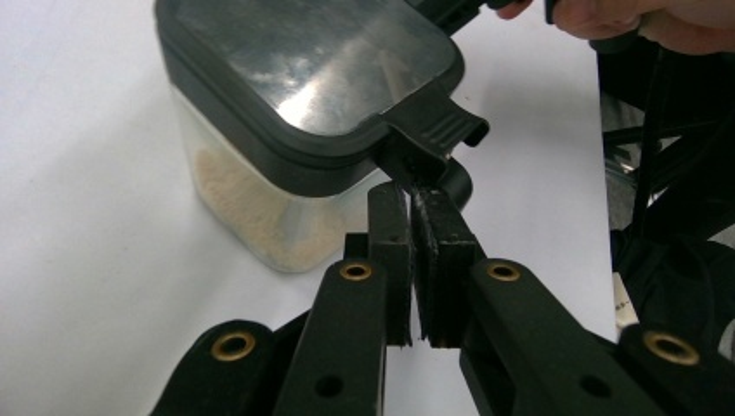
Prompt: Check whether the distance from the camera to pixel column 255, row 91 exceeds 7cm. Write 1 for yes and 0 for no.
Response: 1

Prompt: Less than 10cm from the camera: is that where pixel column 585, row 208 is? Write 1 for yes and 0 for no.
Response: 0

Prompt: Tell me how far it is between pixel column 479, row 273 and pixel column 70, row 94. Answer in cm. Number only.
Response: 20.3

